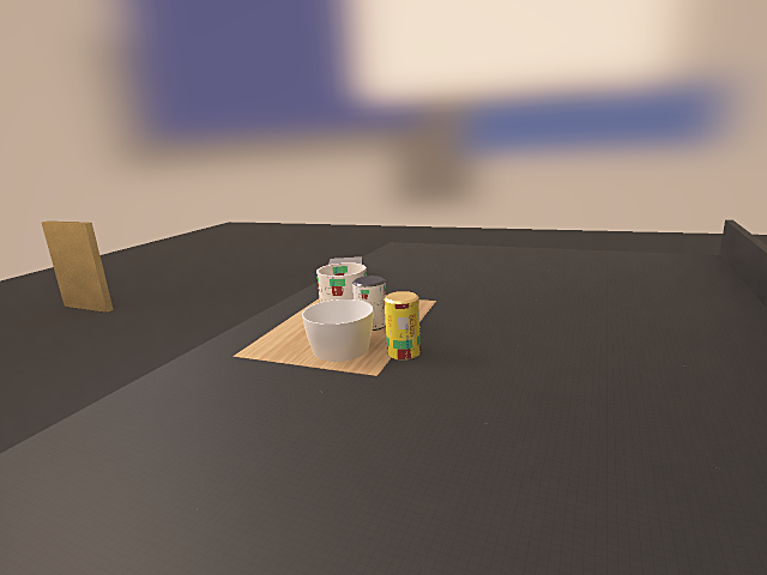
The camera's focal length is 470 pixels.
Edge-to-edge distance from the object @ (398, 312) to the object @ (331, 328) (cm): 3
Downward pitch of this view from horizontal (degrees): 18
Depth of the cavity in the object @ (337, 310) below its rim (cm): 8
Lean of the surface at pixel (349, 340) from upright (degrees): 10
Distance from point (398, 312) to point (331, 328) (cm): 13
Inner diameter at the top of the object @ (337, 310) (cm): 14
